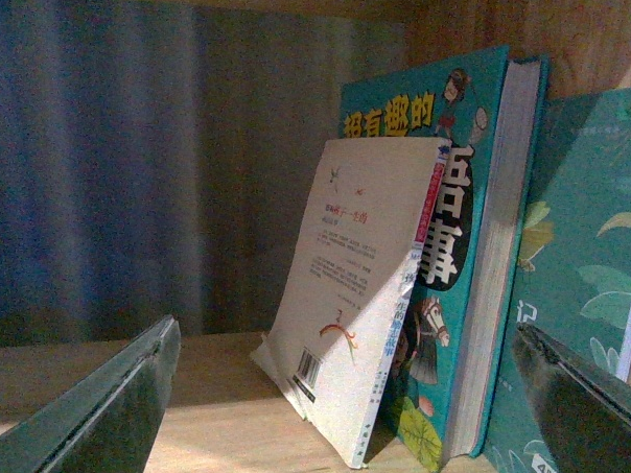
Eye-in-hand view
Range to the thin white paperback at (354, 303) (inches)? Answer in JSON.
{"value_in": 11.2}
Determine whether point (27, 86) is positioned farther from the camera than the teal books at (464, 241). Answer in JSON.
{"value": true}
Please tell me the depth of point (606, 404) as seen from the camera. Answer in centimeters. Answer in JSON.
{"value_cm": 7.4}
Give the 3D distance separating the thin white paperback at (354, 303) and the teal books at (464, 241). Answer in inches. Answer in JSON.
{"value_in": 3.4}
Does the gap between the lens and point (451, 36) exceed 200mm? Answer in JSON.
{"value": true}
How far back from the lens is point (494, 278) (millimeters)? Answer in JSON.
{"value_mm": 248}
